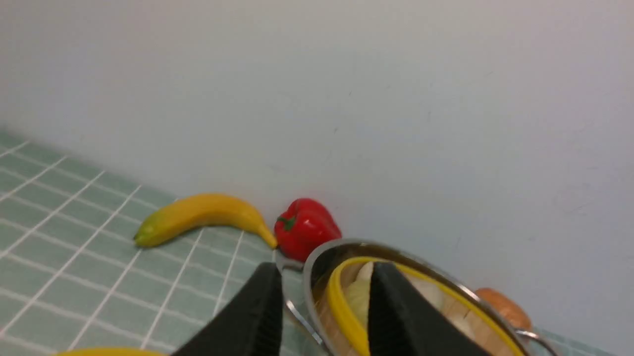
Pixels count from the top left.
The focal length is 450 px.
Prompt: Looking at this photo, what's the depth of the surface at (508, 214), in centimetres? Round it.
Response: 62 cm

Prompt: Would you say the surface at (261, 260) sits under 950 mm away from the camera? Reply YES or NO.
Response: YES

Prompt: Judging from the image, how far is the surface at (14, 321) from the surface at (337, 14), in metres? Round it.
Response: 0.41 m

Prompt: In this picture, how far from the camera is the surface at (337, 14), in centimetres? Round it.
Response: 50 cm

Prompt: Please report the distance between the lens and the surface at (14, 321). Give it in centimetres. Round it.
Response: 33 cm

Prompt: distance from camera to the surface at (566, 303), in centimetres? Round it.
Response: 69 cm

